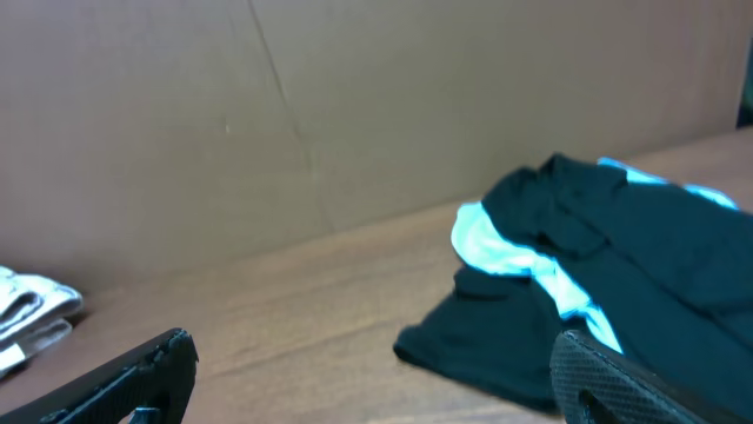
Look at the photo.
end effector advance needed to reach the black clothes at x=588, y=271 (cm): 21.3
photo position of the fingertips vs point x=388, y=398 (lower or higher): higher
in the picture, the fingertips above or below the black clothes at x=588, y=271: below
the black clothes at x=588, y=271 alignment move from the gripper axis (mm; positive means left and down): (-190, 118)
